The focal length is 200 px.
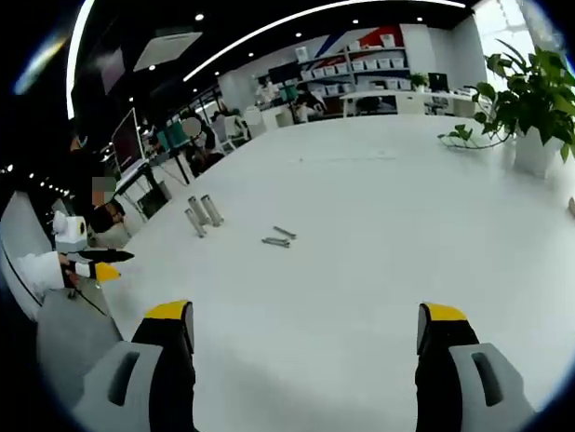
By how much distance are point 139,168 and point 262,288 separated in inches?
28.92

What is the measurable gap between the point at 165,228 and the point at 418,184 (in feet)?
1.96

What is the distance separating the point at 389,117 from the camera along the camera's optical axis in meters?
0.75

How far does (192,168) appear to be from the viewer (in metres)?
2.27

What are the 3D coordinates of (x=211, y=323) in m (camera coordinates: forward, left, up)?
(0.201, 0.093, -0.129)

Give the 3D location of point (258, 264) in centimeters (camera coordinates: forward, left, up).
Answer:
(26.3, 4.0, -6.7)

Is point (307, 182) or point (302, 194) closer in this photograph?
point (302, 194)

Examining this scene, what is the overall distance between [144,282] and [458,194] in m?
0.60

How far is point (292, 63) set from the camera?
305.4 cm

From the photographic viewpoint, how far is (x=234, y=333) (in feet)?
0.60

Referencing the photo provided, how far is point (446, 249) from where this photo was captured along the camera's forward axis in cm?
17.9

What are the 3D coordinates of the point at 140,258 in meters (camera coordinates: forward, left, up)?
(0.382, 0.367, -0.103)

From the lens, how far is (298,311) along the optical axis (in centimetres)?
18.9

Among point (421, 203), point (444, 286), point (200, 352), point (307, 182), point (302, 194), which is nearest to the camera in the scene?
point (444, 286)

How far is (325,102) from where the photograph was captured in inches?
179.27

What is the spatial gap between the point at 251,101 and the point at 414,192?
5636mm

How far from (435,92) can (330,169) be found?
3.44m

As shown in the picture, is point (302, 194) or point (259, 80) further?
point (259, 80)

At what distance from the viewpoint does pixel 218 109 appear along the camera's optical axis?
15.085ft

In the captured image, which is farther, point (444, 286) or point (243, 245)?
point (243, 245)

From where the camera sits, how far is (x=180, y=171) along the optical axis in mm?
2033

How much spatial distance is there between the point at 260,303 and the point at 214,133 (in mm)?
2579

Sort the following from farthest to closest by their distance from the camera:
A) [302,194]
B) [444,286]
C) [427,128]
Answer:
[427,128] → [302,194] → [444,286]
